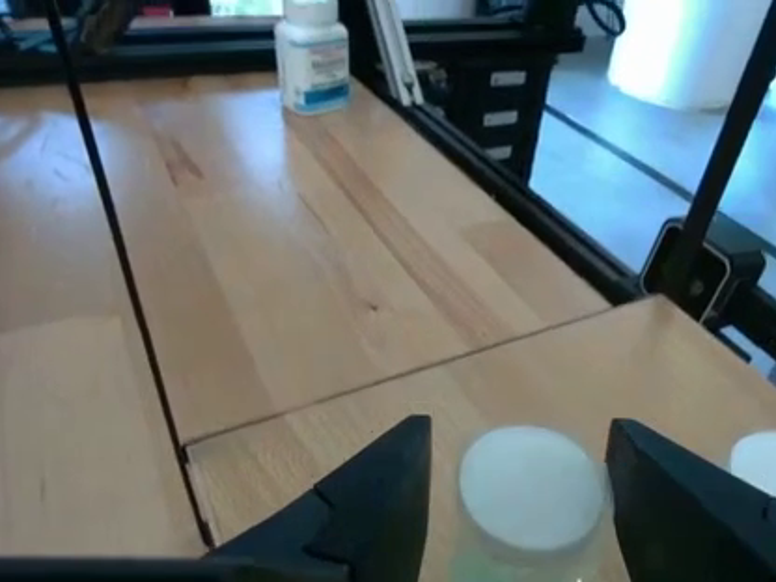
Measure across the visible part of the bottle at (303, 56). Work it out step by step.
Real size ≈ 5.5 cm
Endpoints: (276, 58), (348, 54)
Size in the image = sqrt((348 - 276)^2 + (58 - 54)^2) = 72 px
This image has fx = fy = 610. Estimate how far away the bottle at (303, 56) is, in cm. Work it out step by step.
Depth = focal length * real size / size in the image = 610 * 5.5 / 72 = 46.6 cm
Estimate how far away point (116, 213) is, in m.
0.345
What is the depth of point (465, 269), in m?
0.342
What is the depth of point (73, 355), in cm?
26.0
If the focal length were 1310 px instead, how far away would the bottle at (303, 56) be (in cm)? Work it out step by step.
Depth = focal length * real size / size in the image = 1310 * 5.5 / 72 = 100.1 cm
